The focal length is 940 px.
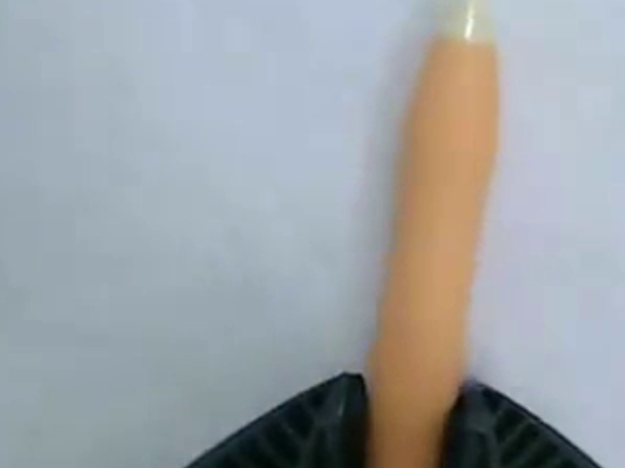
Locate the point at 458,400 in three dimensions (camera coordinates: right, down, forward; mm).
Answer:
(20, 23, 128)

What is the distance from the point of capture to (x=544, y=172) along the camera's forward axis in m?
0.126

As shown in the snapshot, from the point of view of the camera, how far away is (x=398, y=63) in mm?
127

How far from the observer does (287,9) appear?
0.415 ft

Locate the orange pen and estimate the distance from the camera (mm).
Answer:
(442, 214), 125 mm

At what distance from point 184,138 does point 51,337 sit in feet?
0.122

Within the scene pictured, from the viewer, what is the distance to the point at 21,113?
136 millimetres

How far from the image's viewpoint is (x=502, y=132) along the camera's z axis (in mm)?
126

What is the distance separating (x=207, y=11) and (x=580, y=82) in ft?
0.164

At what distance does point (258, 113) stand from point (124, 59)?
0.019m

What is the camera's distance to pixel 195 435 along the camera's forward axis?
146 millimetres

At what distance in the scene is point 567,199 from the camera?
0.126 m

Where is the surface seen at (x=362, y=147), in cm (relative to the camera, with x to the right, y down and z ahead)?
(0.7, -1.2, 13.0)

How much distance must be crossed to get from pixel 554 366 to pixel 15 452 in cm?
8.3

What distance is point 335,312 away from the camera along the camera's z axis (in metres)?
0.137
